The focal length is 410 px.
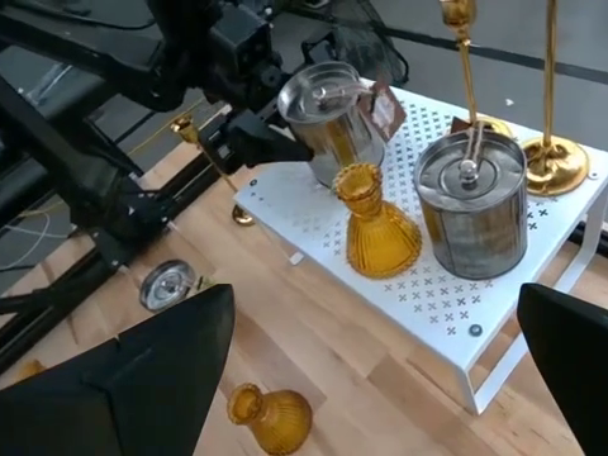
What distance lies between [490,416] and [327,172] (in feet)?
0.959

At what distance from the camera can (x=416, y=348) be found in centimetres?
45.8

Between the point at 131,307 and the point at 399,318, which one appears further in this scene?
the point at 131,307

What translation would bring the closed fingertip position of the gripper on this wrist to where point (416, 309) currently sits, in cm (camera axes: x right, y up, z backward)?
(6.9, -4.7, -21.3)

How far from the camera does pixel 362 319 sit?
50.6 centimetres

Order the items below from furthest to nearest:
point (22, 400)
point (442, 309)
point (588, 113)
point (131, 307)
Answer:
point (588, 113) > point (131, 307) > point (442, 309) > point (22, 400)

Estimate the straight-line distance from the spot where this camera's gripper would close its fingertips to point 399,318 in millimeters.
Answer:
228

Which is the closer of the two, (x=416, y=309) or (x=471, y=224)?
(x=471, y=224)

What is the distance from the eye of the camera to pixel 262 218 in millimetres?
450

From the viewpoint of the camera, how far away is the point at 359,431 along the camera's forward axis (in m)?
0.433

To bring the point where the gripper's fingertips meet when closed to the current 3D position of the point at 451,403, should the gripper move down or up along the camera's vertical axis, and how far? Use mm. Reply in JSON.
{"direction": "down", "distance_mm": 164}

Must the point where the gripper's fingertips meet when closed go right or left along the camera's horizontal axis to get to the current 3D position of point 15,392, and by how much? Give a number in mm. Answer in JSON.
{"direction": "left", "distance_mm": 61}

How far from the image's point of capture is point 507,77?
1.913 meters

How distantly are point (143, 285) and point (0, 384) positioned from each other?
1.156 feet

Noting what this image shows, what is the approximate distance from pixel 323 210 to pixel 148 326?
1.134ft

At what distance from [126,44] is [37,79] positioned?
72.4 cm

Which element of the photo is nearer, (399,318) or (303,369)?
(399,318)

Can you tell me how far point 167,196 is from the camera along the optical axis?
79.7 centimetres

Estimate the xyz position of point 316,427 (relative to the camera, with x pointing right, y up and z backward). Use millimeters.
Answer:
(14, -223, -455)

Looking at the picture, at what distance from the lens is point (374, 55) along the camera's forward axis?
190.9 centimetres

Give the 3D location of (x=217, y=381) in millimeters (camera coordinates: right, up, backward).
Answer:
(-20, -36, -97)

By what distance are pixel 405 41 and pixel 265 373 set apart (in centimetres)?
243.9

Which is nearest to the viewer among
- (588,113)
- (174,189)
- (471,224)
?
(471,224)

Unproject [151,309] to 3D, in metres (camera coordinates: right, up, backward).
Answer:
(-0.192, -0.104, -0.538)

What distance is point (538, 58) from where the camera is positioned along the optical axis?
6.252ft

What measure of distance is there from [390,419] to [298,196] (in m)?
0.259

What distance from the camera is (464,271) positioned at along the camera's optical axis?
0.310 meters
